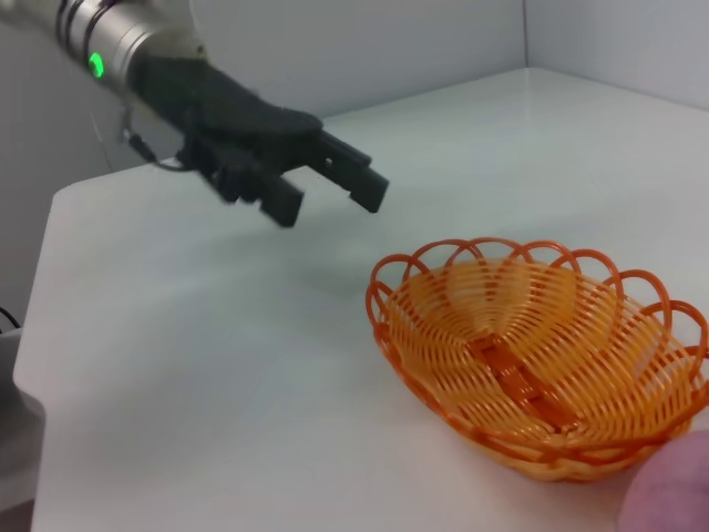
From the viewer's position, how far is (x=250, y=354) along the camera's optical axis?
380 mm

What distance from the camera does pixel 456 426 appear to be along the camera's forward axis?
245 millimetres

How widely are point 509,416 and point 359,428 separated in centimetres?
6.8

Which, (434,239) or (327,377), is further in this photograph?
(434,239)

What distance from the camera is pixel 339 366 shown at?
0.355 m

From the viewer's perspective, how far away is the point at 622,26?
26.56 inches

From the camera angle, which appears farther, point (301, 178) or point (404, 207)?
point (301, 178)

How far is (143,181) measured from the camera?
71.6 cm

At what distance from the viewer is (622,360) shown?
0.965ft

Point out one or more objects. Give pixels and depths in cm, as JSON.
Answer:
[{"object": "basket", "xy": [531, 354], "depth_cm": 32.1}]

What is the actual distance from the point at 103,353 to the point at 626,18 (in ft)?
1.878

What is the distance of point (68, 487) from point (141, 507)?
0.144 feet

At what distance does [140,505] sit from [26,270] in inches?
32.76

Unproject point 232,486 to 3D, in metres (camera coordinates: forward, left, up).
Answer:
(0.291, 0.056, -0.094)

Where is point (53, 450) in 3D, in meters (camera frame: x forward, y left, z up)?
(0.335, 0.152, -0.090)

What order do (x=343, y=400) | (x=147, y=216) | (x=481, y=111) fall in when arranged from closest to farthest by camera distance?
(x=343, y=400)
(x=147, y=216)
(x=481, y=111)

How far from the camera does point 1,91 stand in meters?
0.902

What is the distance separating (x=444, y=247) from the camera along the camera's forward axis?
0.453 m
